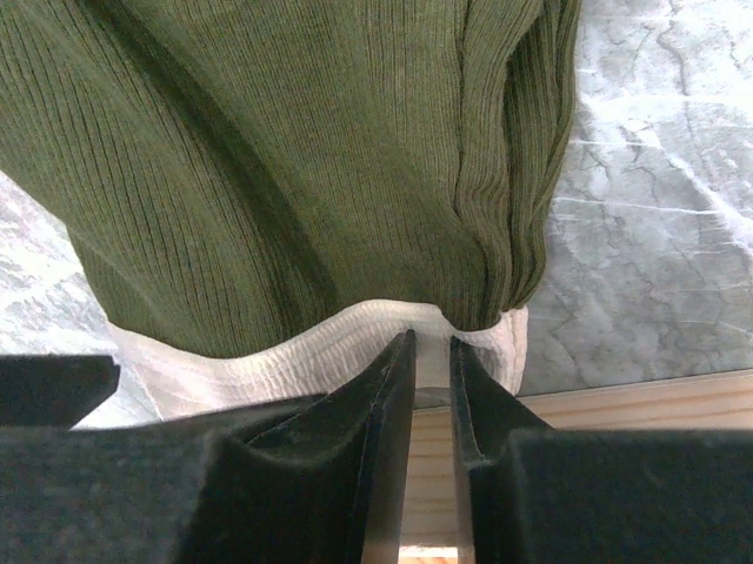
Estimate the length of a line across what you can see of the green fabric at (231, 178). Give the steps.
Actual span ~ 12.4 cm
Endpoints: (13, 178), (555, 178)
Span in the image = 555 - 13 = 542 px
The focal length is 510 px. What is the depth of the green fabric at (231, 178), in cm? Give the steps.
Distance from the camera = focal length * actual span / span in the image = 510 * 12.4 / 542 = 11.7 cm
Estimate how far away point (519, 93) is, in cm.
10.2
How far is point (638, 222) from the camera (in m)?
0.121
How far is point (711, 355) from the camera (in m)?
0.139
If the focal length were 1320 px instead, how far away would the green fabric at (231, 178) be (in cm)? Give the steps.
Distance from the camera = focal length * actual span / span in the image = 1320 * 12.4 / 542 = 30.2 cm
